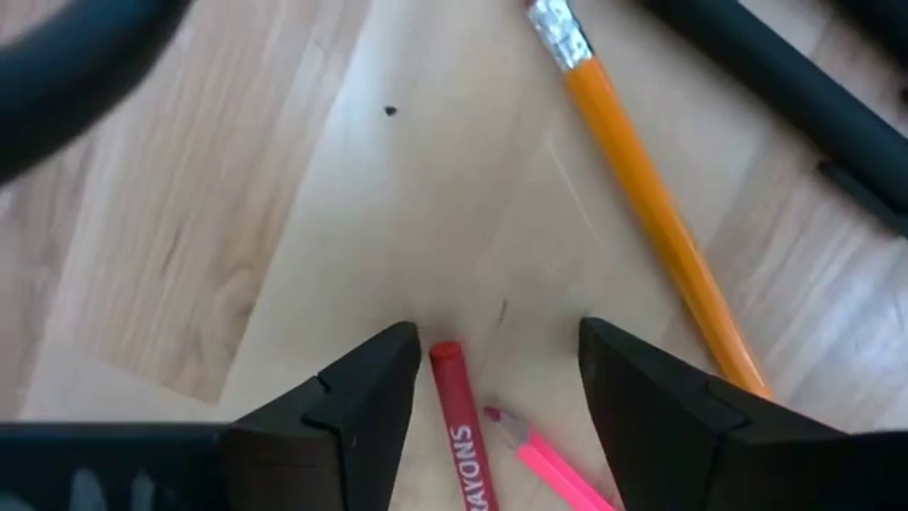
* **the orange pencil @ (646,192) L/R of the fingertips:** right
* **the pink pencil @ (551,466) left-right relation to gripper:** right
* **the pink pencil @ (551,466) vert. offset from the gripper's centerline, wrist cam (cm; positive means down):** +2.8
* **gripper move toward the red crayon (cm; count left and down and forward as positive):** +0.9, +1.9, -1.0
